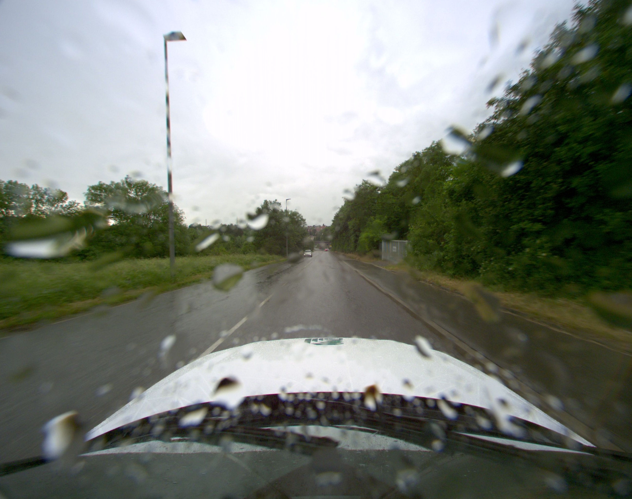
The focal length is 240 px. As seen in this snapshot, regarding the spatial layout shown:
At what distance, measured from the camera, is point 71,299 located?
6.19 metres

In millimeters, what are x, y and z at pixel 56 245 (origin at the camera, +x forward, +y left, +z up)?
(26206, 29212, 236)

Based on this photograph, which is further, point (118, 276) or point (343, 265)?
point (343, 265)

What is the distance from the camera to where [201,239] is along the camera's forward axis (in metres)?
68.9

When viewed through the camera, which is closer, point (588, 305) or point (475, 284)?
point (588, 305)

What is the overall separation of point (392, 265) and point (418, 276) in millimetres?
7796

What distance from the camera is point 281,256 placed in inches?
1417

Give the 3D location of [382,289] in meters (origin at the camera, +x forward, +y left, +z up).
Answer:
(8.15, -2.16, -1.40)

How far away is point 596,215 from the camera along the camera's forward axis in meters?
4.69

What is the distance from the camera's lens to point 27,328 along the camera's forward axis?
4738 mm

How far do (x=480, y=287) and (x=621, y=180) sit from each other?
3.86m

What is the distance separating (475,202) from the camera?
10.0 metres

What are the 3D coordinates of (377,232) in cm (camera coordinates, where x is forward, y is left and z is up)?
(2753, -661, 179)

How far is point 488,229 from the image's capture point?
776cm

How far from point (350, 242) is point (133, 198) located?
35.0 metres

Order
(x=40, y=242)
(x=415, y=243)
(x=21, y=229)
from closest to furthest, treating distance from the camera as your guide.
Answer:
1. (x=415, y=243)
2. (x=40, y=242)
3. (x=21, y=229)

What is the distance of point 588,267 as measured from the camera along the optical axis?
5533mm

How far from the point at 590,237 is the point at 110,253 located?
39637mm

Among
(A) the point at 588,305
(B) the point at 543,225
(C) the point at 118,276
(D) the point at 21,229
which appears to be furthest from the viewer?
(D) the point at 21,229

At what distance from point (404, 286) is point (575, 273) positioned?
173 inches

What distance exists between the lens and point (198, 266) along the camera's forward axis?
1358 centimetres

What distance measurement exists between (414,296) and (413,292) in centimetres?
75

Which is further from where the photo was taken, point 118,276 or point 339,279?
point 339,279
